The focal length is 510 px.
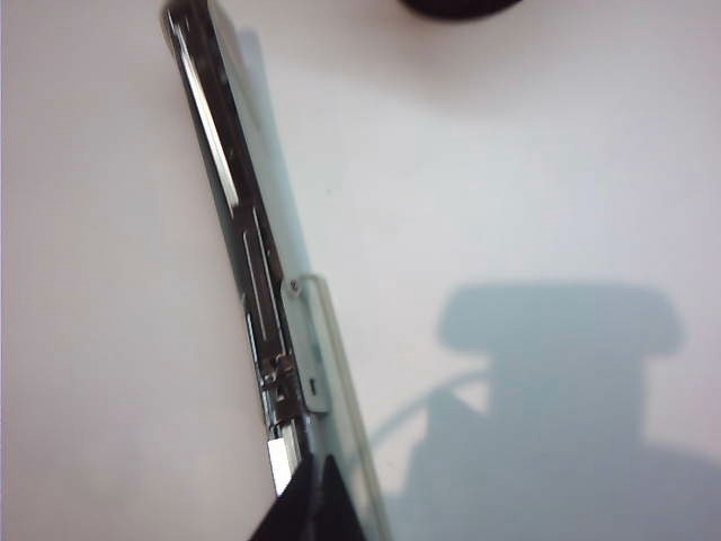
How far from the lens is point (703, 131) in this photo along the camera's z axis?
199mm

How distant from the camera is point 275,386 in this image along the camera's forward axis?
192 millimetres

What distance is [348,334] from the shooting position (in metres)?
0.219

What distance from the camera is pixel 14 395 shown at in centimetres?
25.7

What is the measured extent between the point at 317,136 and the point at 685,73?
157 mm

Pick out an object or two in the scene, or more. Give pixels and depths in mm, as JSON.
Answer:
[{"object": "stapler", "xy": [254, 259], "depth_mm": 207}]

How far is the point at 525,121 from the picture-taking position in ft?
0.719

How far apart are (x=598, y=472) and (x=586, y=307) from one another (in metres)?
0.059

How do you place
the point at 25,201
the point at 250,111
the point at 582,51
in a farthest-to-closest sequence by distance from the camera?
1. the point at 25,201
2. the point at 250,111
3. the point at 582,51

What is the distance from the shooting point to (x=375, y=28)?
251 mm

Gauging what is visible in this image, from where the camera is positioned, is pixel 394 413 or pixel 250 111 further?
pixel 250 111

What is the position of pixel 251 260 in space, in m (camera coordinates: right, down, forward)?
(-0.047, -0.003, 0.207)

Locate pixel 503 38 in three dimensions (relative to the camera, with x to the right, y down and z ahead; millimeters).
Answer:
(61, -103, 231)

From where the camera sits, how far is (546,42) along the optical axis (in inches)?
8.84

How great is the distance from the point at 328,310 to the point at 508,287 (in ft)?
0.247

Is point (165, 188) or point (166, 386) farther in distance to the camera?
point (165, 188)

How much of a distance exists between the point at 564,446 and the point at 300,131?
17.9cm

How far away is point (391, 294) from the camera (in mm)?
218
